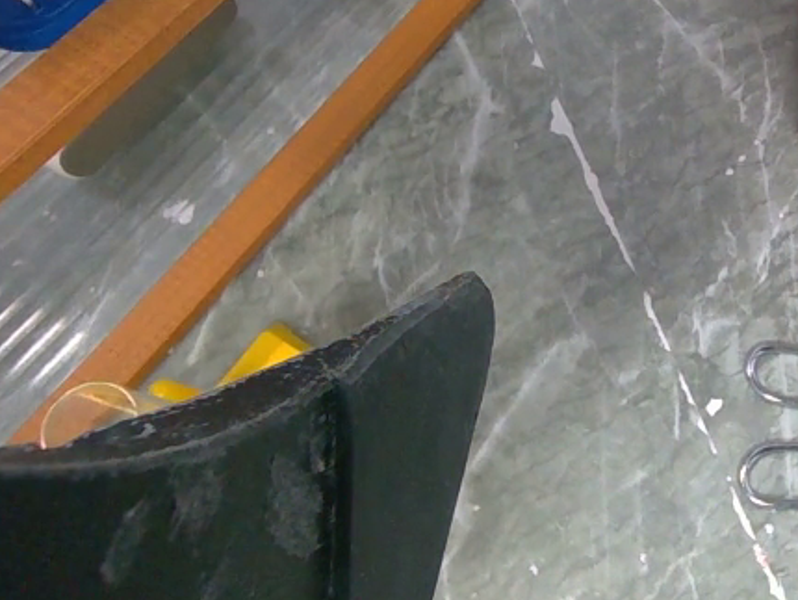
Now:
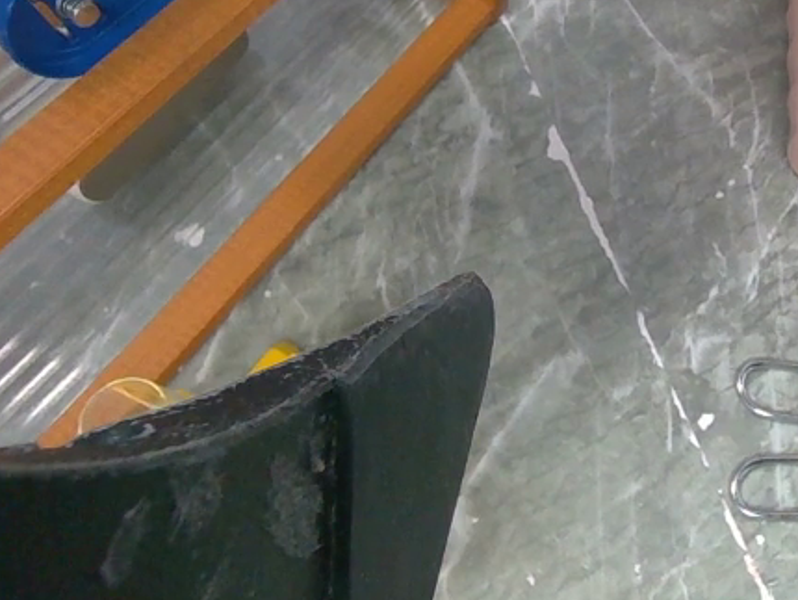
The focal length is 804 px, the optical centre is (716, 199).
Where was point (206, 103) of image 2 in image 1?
[195, 73]
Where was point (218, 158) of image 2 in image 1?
[207, 132]
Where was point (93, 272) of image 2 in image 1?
[79, 250]
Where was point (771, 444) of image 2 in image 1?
[781, 431]
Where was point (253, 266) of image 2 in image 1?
[244, 245]
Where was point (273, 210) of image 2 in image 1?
[265, 187]
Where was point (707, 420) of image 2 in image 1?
[716, 406]
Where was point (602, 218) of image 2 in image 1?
[607, 195]
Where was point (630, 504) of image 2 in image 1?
[635, 492]
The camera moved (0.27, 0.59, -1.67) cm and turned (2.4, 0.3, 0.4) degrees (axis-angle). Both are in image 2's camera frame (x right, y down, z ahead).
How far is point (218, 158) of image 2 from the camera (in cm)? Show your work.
Match in image 1: (207, 132)
Lens distortion: small
Without the rotation = (207, 132) rotated by (-2.4, -0.3, -0.4) degrees = (202, 169)
Shift in x = 202 - 218 = -16 px
Pixels from centre = 202 - 716 = -514 px
Depth = (focal length * move right - pixels from centre * move ahead) / shift = (804 * 0.27 - (-514) * (-1.67)) / (-16) = (217.08 - 858.38) / (-16) = -641.3 / (-16) = 40.1 cm
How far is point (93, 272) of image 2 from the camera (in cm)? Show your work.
Match in image 1: (79, 250)
Lens distortion: too large to triangulate
Depth by eye ~ 36.0 cm
